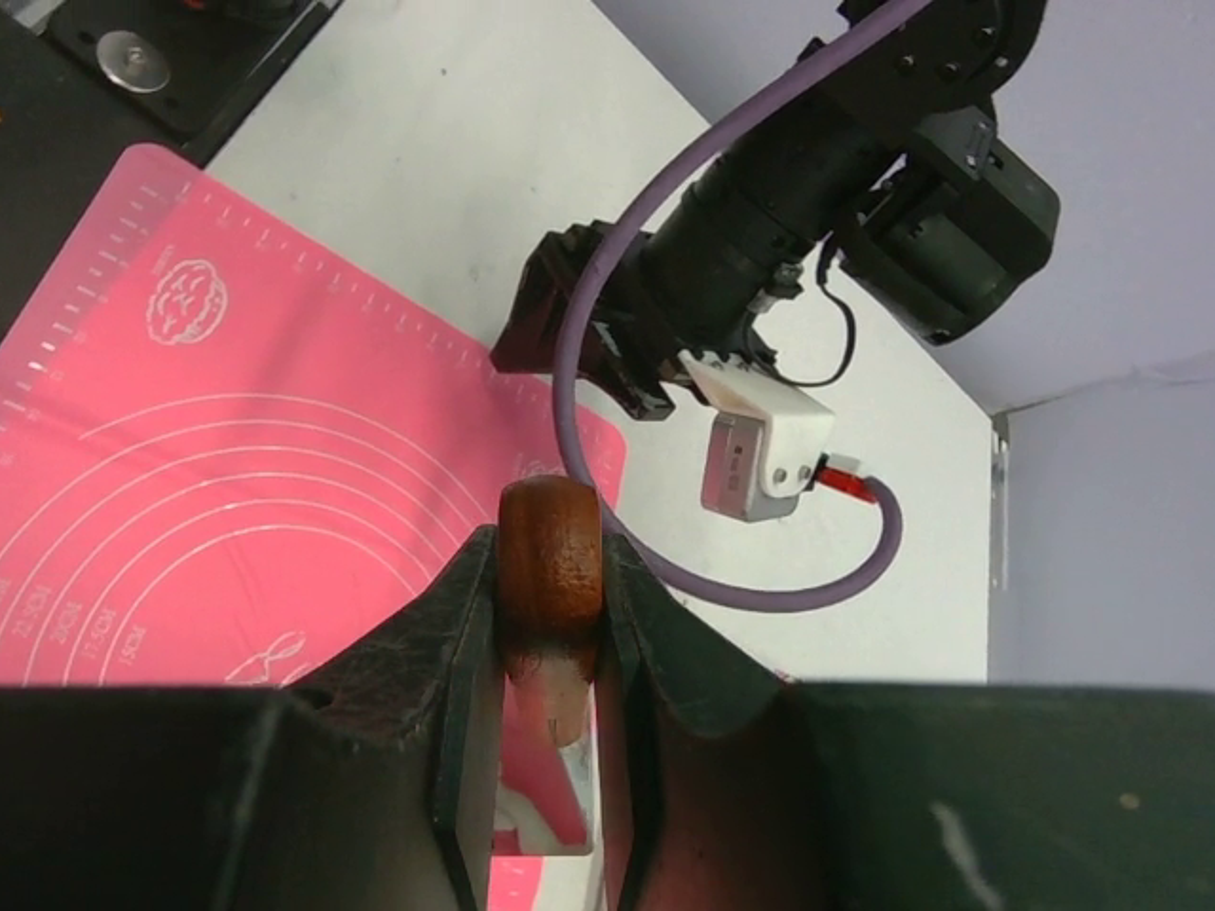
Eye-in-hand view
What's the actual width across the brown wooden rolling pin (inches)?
0.5
